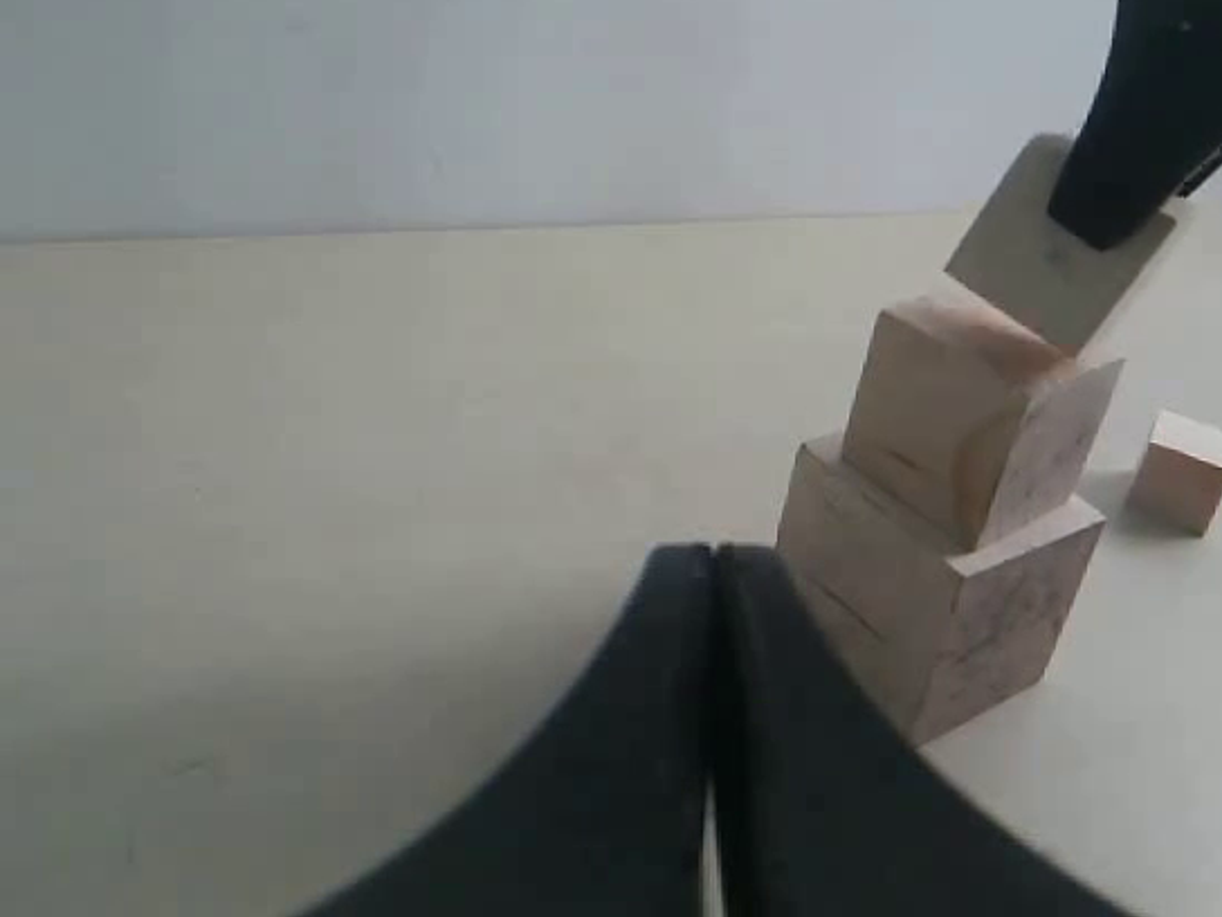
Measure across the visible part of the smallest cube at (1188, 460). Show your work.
Real size ≈ 5.1 cm
Edges: (1165, 520), (1203, 424)
Size in the image = √((1203 − 1165)² + (520 − 424)²) = 103 px
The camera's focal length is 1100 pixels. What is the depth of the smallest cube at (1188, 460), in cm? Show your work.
Depth = focal length × real size ÷ size in the image = 1100 × 5.1 ÷ 103 = 54.5 cm
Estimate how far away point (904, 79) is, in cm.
84.7
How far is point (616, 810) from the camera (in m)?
0.069
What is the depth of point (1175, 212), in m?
0.316
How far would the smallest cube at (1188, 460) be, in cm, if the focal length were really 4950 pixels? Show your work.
Depth = focal length × real size ÷ size in the image = 4950 × 5.1 ÷ 103 = 245.1 cm
